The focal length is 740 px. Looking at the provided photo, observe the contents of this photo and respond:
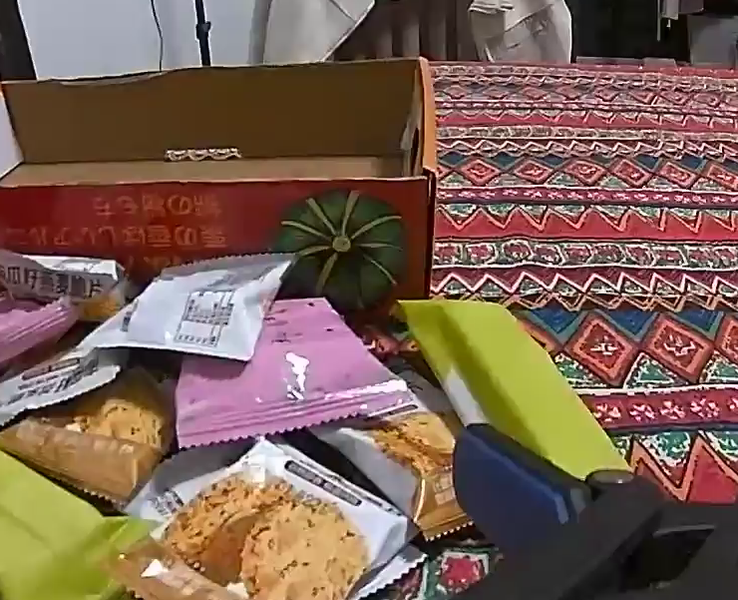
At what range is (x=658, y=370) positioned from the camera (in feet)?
0.960

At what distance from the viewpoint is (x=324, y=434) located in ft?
0.775

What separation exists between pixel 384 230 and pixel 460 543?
135 mm

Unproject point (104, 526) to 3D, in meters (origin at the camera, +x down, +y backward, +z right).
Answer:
(0.065, -0.191, -0.072)

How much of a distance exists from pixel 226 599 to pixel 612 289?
0.247 meters

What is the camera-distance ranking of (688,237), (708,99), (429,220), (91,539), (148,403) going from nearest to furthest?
(91,539) → (148,403) → (429,220) → (688,237) → (708,99)

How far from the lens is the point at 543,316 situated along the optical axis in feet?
1.082

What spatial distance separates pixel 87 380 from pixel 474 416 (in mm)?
131

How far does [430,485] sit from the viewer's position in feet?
0.703

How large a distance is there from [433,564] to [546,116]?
466 mm

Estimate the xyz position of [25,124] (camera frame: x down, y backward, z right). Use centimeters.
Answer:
(-13.6, -51.8, -26.2)

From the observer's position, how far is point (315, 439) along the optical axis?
25.5 centimetres

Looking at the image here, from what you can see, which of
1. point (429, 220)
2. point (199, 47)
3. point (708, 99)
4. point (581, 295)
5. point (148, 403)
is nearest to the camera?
point (148, 403)

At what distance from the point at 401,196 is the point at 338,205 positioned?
26mm

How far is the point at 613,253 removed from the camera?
382mm

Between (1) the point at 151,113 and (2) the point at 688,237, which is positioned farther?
(1) the point at 151,113

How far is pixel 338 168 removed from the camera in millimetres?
497

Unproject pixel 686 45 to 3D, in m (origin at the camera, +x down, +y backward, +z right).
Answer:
(-1.221, -3.350, 1.656)

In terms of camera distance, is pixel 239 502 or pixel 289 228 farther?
pixel 289 228

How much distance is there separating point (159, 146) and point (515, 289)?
0.300m

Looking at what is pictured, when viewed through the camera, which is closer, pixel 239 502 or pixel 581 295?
pixel 239 502

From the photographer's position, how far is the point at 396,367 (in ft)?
0.985

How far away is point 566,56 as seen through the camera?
124.2 cm
